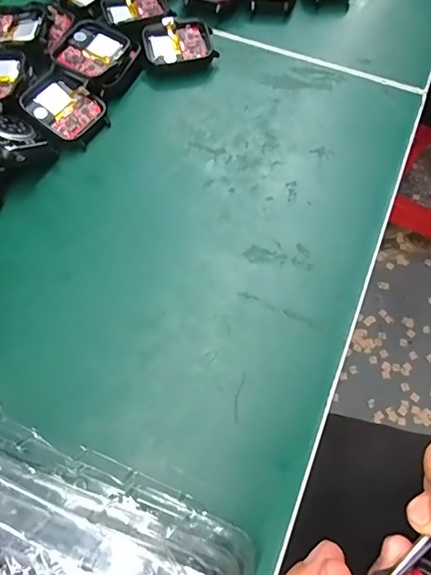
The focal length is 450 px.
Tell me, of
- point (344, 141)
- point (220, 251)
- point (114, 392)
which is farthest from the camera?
point (344, 141)

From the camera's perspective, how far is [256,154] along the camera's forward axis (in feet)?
0.860

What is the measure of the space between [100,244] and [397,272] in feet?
2.977

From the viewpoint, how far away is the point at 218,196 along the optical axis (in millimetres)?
252

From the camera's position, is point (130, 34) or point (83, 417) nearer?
point (83, 417)

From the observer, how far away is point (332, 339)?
22.1 centimetres

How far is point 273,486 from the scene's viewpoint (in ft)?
0.654

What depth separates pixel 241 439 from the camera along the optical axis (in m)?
0.206

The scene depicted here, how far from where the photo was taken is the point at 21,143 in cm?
24.2

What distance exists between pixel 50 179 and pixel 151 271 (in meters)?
0.084

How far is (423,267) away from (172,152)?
906 millimetres

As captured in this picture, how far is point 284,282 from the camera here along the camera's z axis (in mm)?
234

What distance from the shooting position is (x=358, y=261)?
237 millimetres

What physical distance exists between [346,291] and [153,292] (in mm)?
101

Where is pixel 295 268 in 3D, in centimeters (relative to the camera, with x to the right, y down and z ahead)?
(4.2, -1.0, 23.7)

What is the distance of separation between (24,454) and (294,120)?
0.231 metres

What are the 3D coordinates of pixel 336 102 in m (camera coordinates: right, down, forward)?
(0.076, -0.115, 0.279)

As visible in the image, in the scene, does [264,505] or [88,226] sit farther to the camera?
[88,226]

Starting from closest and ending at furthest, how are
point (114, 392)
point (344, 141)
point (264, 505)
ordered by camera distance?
point (264, 505), point (114, 392), point (344, 141)

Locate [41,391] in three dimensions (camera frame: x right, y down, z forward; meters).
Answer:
(-0.084, 0.050, 0.214)

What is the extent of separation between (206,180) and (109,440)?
0.484 ft

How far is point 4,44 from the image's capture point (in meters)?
0.269

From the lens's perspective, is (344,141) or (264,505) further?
(344,141)
